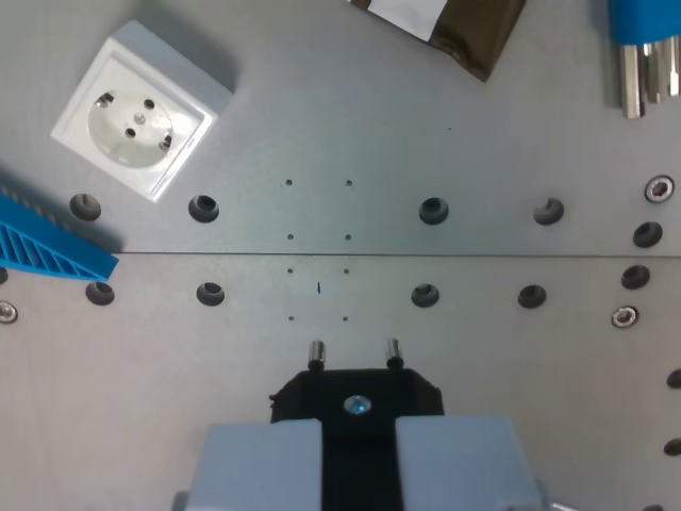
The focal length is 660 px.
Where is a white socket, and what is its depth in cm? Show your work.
Location: (143, 109)
Edge pixels: (98, 167), (180, 54)
Apparent size = sqrt((180 - 98)^2 + (167 - 54)^2) = 140 px
Actual size: about 7.2 cm
Depth = focal length * actual size / apparent size = 660 * 7.2 / 140 = 33.9 cm
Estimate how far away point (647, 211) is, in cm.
40.0
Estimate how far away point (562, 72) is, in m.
0.36
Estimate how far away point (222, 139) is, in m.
0.37
